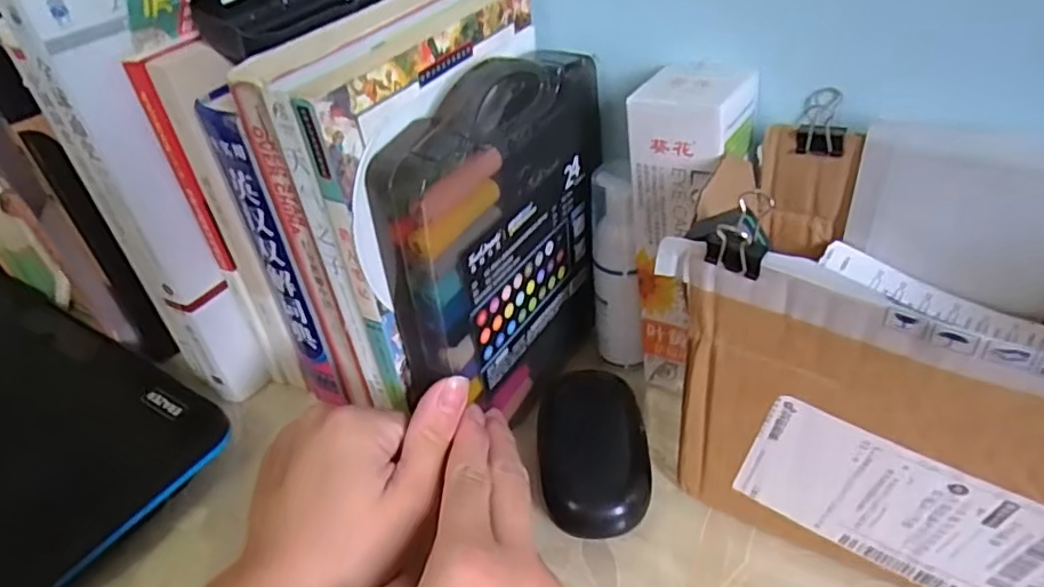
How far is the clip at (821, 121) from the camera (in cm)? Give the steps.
Edge pixels: (823, 87), (823, 156)
True span ≈ 2.9 cm
Span in pixels = 156 - 87 = 69 px
Focal length ≈ 650 px
Distance = focal length * true span / span in pixels = 650 * 2.9 / 69 = 27.3 cm
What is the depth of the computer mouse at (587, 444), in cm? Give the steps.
Edge pixels: (580, 369), (602, 539)
True span ≈ 8.9 cm
Span in pixels = sqrt((602 - 580)^2 + (539 - 369)^2) = 171 px
Distance = focal length * true span / span in pixels = 650 * 8.9 / 171 = 33.8 cm
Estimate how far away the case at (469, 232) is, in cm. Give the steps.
Edge pixels: (530, 51), (509, 418)
True span ≈ 18.8 cm
Span in pixels = sqrt((530 - 509)^2 + (418 - 51)^2) = 368 px
Distance = focal length * true span / span in pixels = 650 * 18.8 / 368 = 33.2 cm
